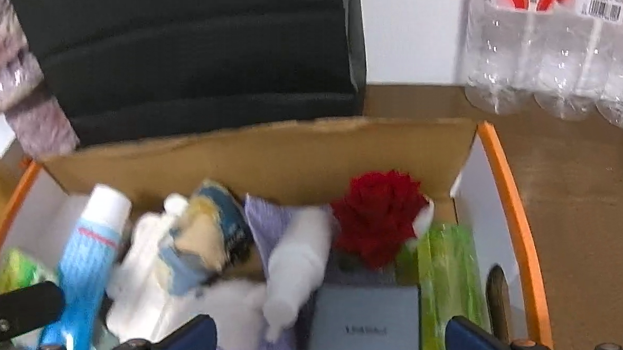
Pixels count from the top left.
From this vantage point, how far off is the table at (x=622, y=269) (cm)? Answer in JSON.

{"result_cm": 21.4}

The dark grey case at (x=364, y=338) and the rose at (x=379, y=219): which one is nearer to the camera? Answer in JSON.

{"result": "dark grey case"}

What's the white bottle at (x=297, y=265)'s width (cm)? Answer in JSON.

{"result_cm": 2.6}

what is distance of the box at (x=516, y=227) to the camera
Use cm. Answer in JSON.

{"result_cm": 16.4}

